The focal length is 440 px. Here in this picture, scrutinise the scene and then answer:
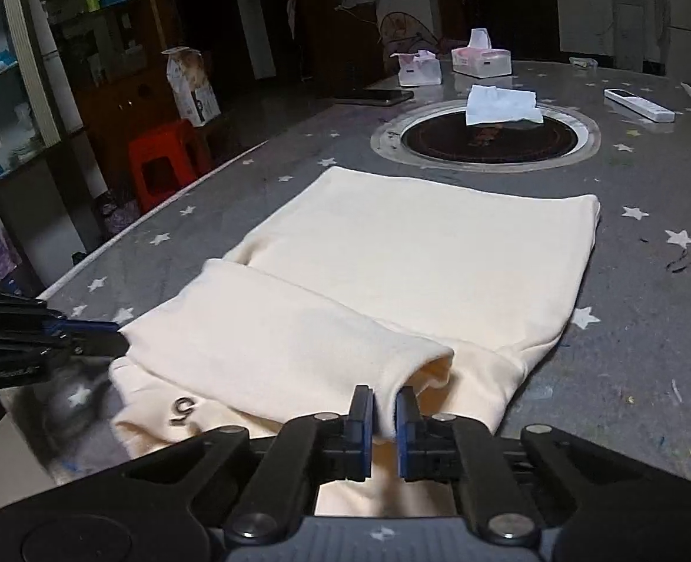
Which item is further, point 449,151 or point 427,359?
point 449,151

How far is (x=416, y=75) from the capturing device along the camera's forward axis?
0.80m

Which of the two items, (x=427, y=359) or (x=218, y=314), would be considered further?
(x=218, y=314)

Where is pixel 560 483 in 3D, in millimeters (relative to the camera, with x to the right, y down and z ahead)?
(36, 34, 61)

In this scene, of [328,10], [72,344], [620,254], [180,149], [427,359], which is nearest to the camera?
[427,359]

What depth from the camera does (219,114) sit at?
2.29 metres

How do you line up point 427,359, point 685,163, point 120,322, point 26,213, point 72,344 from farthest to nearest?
point 26,213 → point 685,163 → point 120,322 → point 72,344 → point 427,359

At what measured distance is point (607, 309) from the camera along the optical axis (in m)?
0.24

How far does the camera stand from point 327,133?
0.65m

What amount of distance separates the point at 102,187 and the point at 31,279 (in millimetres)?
570

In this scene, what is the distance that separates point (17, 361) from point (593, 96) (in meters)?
0.84

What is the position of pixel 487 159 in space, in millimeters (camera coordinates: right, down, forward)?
(160, -140, 470)

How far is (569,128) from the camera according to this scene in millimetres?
512

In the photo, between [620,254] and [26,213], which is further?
[26,213]

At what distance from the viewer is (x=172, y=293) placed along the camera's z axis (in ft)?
1.18

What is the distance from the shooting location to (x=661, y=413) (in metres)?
0.18

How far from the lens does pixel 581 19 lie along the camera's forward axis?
3.52 m

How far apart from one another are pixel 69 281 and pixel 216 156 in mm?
2146

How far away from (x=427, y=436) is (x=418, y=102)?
711 mm

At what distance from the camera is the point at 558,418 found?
0.19 m

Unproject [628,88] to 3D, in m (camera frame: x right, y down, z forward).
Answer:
(0.549, -0.389, 0.670)

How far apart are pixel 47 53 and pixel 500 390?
2.12 m

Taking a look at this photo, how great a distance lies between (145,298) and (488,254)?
290 mm
